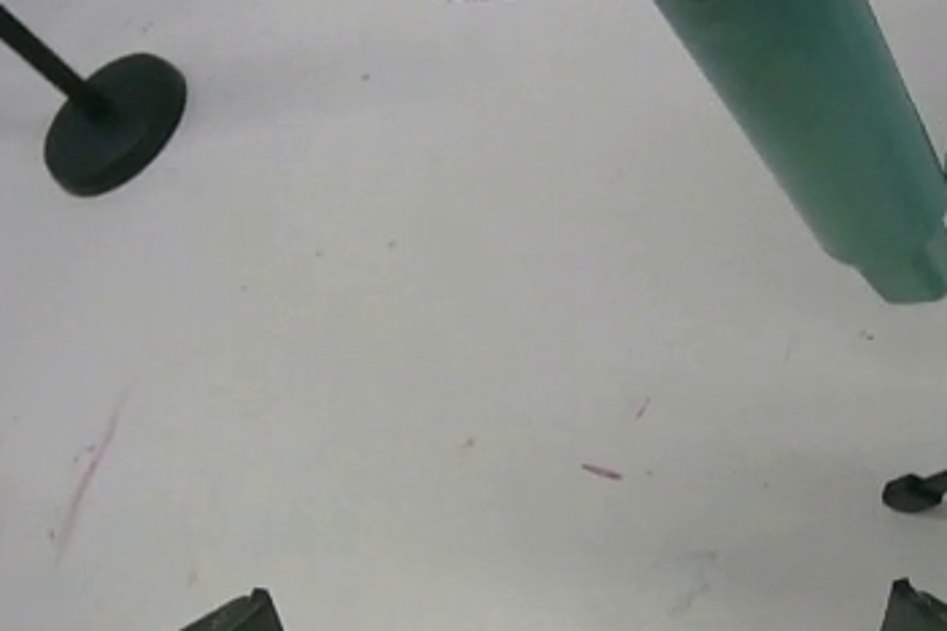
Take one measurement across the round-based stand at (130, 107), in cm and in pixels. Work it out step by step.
Physical size ≈ 10.6 cm
Edge pixels: (60, 185), (169, 65)
Size in pixels = √((169 - 60)² + (185 - 65)²) = 162 px
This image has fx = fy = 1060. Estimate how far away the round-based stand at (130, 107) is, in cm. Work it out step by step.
Distance from the camera = focal length × physical size / size in pixels = 1060 × 10.6 / 162 = 69.4 cm
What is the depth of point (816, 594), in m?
0.396
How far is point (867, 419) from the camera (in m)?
0.417
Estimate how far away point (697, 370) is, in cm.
45.6
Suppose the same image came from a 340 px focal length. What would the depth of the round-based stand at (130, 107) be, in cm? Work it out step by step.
Distance from the camera = focal length × physical size / size in pixels = 340 × 10.6 / 162 = 22.2 cm
